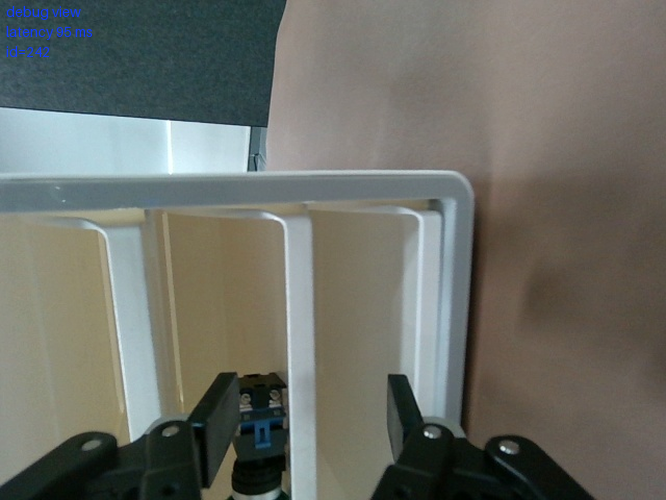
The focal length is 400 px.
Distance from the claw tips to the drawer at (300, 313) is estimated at 39 mm.
